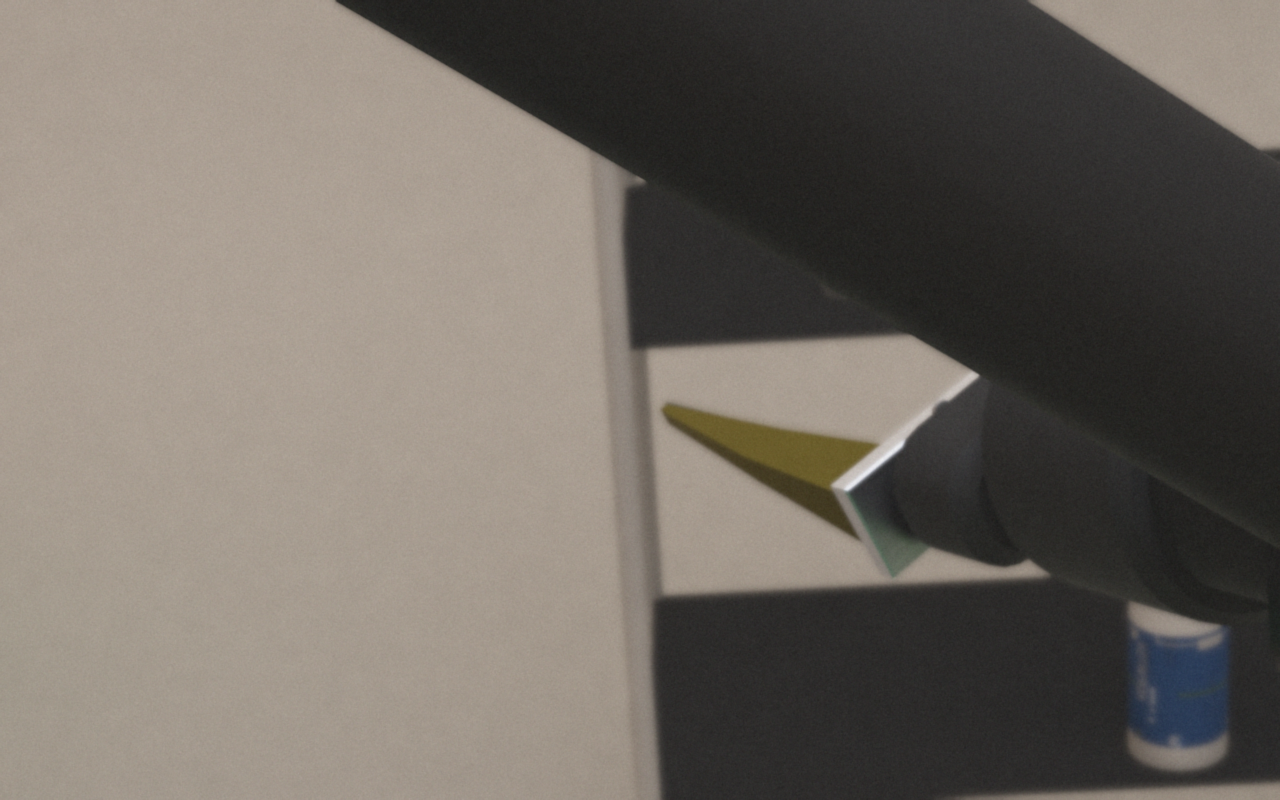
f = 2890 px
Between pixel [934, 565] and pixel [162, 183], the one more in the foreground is pixel [934, 565].
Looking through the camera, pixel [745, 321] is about 5.5 ft away.
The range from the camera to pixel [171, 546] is 9.6 ft.
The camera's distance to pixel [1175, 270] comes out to 1.4 ft.
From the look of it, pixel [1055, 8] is 15.0 ft from the camera.
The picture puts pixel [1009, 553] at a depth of 1.9 ft.
